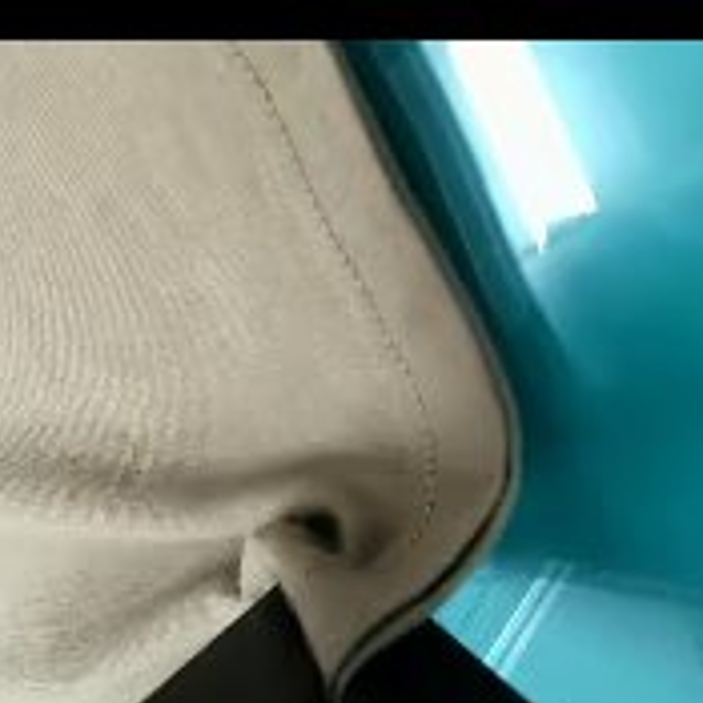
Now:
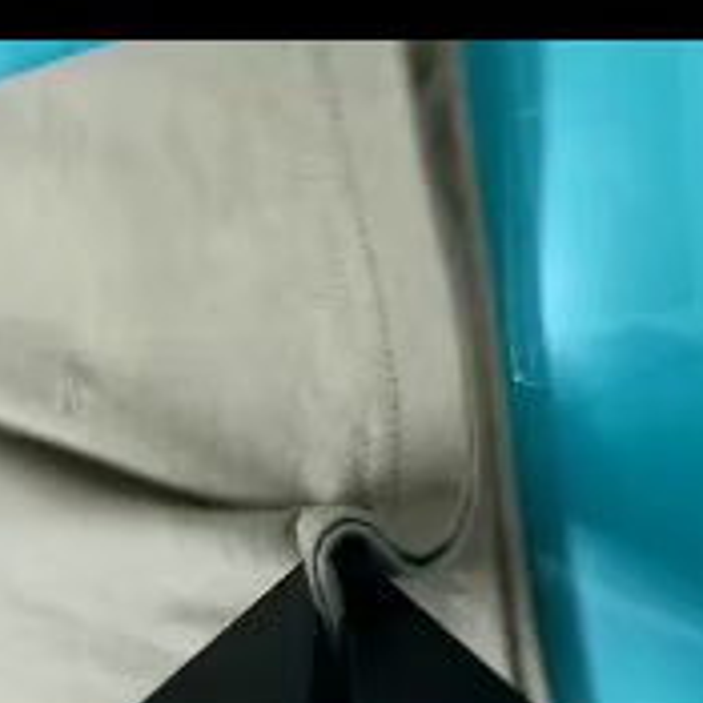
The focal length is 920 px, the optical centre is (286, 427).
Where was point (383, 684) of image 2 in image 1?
on the gripper
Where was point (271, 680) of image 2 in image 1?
on the gripper
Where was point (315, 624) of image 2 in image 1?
on the gripper
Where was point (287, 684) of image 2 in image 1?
on the gripper
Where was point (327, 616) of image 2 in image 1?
on the gripper
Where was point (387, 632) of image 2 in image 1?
on the gripper
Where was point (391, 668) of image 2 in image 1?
on the gripper
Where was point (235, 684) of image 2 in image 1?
on the gripper
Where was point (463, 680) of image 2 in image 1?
on the gripper
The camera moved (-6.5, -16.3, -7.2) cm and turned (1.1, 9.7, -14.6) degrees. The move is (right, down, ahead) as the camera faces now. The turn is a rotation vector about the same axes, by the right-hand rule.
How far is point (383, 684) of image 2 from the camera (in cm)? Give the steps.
Match in image 1: it moves with the camera, so can't triangulate
Depth: about 11.4 cm
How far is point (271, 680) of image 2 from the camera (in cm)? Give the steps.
Match in image 1: it moves with the camera, so can't triangulate
Depth: about 11.5 cm
